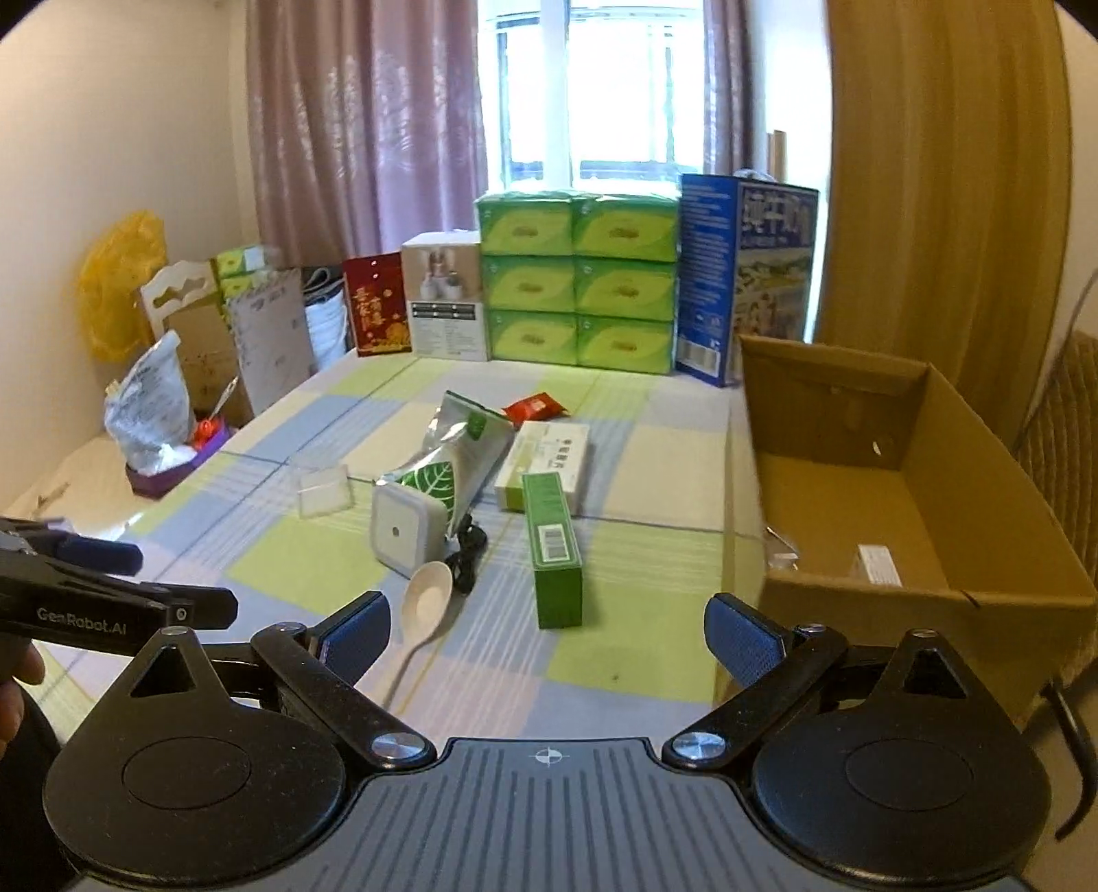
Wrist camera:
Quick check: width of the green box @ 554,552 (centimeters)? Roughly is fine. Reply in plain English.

The green box @ 554,552 measures 3cm across.

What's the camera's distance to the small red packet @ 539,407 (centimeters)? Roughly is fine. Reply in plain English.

The z-distance from the camera to the small red packet @ 539,407 is 59cm.

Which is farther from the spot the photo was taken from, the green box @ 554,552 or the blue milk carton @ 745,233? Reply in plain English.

Given the green box @ 554,552 and the blue milk carton @ 745,233, the farther one from the lens is the blue milk carton.

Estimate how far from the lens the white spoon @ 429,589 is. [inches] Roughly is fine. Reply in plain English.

The white spoon @ 429,589 sits 14in from the camera.

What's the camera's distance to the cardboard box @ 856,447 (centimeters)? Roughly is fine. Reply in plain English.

Seen from the camera, the cardboard box @ 856,447 lies at a depth of 47cm.

